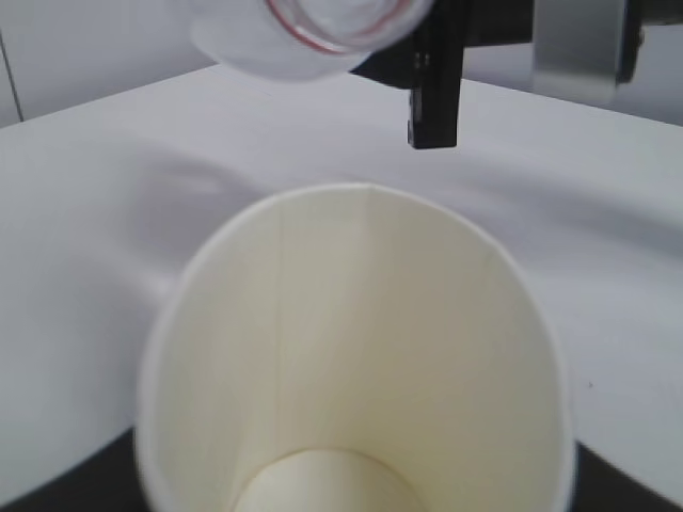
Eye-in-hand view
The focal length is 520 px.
How far does the camera sit from the point at <600, 156>?
0.444 metres

Can you tell how far the point at <614, 307> is from the camera?
0.261 metres

Quick one: depth of the point at <169, 83>?
0.515 metres

depth of the point at <187, 44>
0.563 metres

Estimate how far from the lens the point at <424, 309> is.
0.123 metres

How far back from the lens is the point at <141, 237>?
0.282 metres

